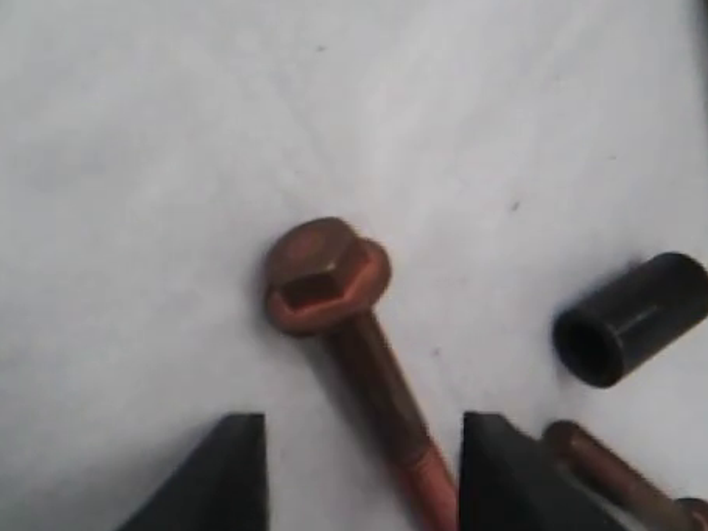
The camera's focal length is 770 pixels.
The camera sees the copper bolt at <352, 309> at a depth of ten centimetres.
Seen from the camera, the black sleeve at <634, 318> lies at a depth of fourteen centimetres.
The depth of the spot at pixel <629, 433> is seventeen centimetres.
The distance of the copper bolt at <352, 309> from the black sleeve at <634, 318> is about seven centimetres.
